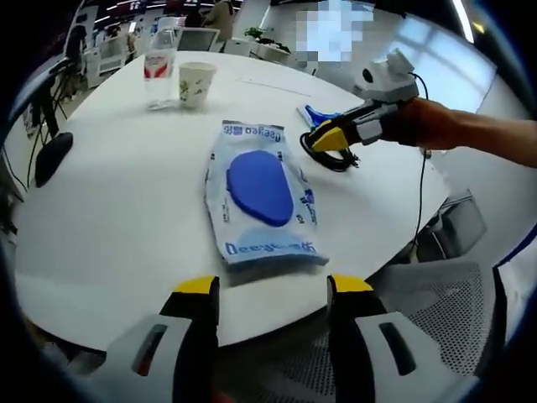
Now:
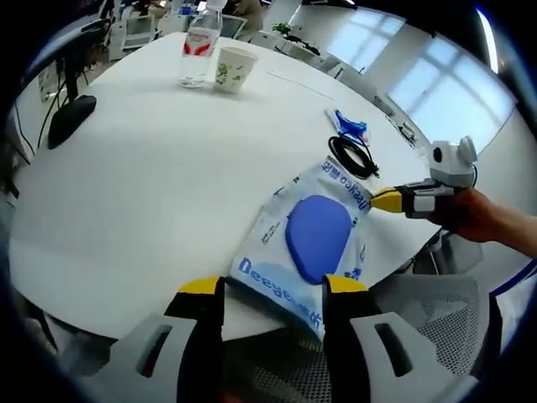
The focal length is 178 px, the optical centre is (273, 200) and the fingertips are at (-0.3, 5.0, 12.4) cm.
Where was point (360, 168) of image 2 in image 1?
[337, 161]
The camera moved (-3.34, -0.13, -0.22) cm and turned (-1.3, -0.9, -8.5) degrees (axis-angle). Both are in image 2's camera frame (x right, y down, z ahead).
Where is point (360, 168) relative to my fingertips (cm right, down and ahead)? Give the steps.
In image 1: (337, 161)
Lens distortion: too large to triangulate
Depth ≈ 29.7 cm
Right of the camera ≈ 16.0 cm
Down from the camera ≈ -5.9 cm
Offset = (right, down, depth) - fingertips = (16.0, -5.9, 29.7) - (-0.3, 5.0, 12.4) = (16.3, -10.9, 17.3) cm
Between the fingers? no
